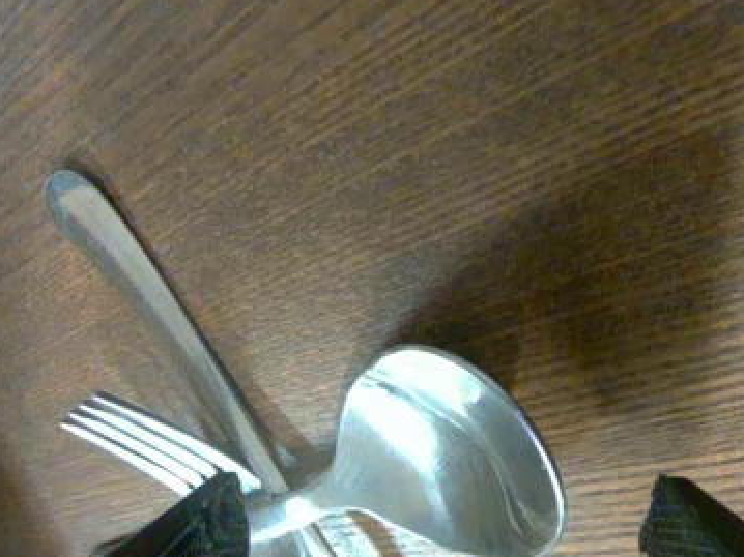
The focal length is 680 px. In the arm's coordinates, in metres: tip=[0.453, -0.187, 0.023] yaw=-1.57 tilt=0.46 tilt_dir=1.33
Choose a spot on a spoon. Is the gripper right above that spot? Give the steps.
Spoon: at (444, 468)
Where the gripper would land: (510, 420)
Error right in the image ~ -0.012 m
Error up in the image ~ -0.014 m
Image right, in the arm's axes = (cos(yaw), sin(yaw)) = (cos(-1.57), sin(-1.57)) = (0.001, -1.000)
Image up, in the arm's axes = (-sin(yaw), cos(yaw)) = (1.000, 0.001)
Move = error right * image right + error up * image up = -0.012 * (0.001, -1.000) + (-0.014) * (1.000, 0.001) = (-0.014, 0.012) m
Goal = tip + move = (0.453, -0.187) + (-0.014, 0.012) = (0.439, -0.175) m
Length of the move = sqrt((-0.014)**2 + 0.012**2) = 0.018 m
Lined up (within 0.02 m)? 0.018 < 0.02, so yes
